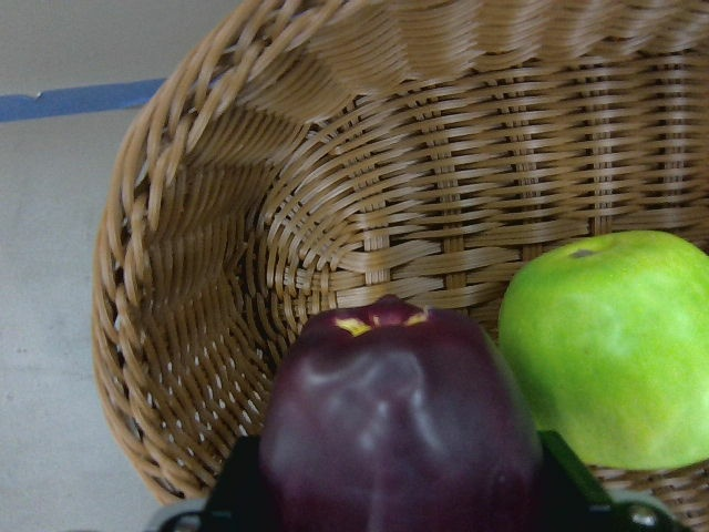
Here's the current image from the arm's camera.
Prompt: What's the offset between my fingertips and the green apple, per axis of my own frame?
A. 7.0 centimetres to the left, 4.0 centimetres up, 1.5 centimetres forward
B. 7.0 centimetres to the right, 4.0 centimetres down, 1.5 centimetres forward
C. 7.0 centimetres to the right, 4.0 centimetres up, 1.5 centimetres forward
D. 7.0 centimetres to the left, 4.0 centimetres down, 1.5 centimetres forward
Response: C

